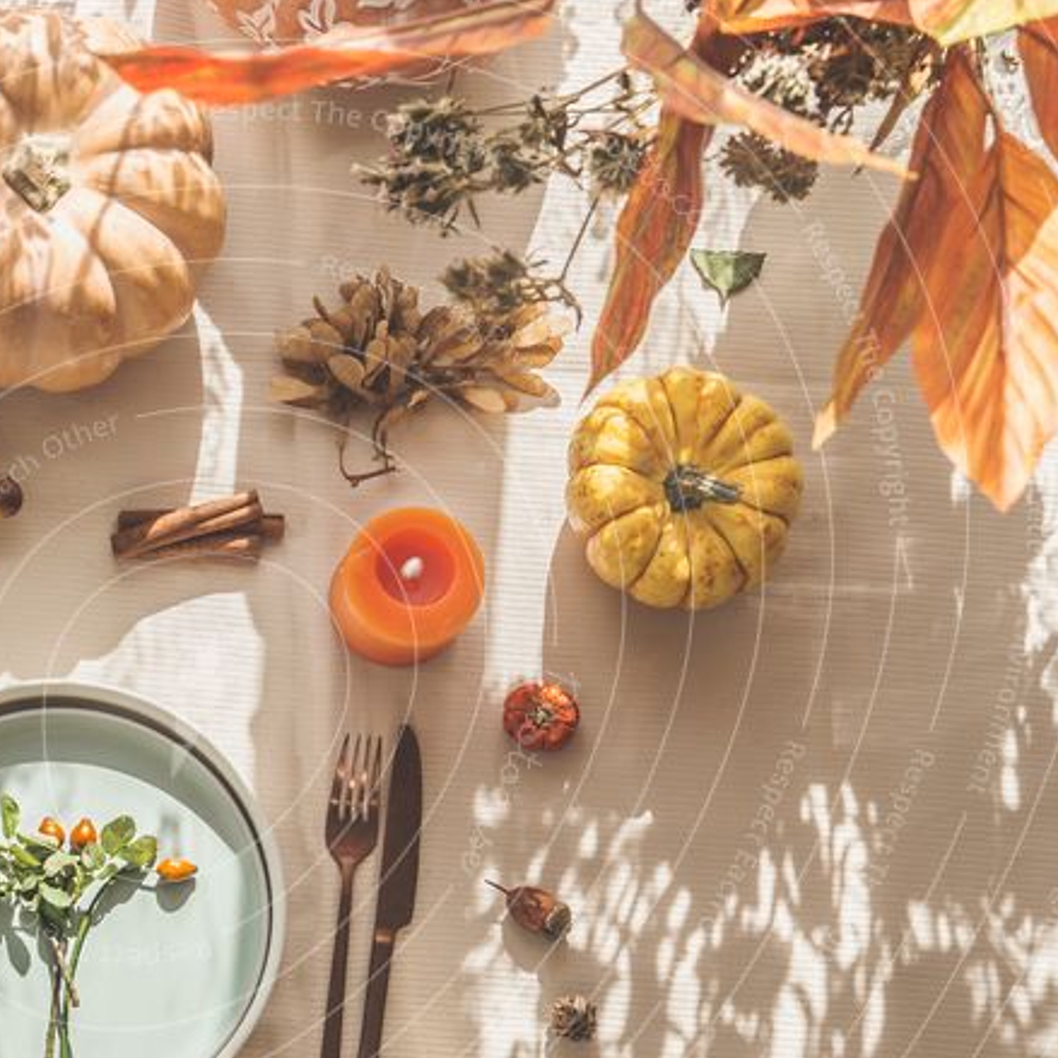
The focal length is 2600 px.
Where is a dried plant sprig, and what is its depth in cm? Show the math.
Pixel: (509, 148)
Endpoints: (357, 177), (647, 119)
Size in pixels = sqrt((647 - 357)**2 + (177 - 119)**2) = 296 px
Real size ~ 13.3 cm
Depth = focal length * real size / size in pixels = 2600 * 13.3 / 296 = 116.8 cm
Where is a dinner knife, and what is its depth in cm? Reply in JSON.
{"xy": [386, 929], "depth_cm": 128.9}
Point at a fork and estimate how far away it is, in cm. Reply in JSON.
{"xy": [348, 854], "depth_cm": 128.8}
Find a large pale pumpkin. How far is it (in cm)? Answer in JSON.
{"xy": [32, 203], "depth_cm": 125.2}
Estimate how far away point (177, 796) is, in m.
1.279
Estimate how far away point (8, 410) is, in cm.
132.0
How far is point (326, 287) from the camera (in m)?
1.335
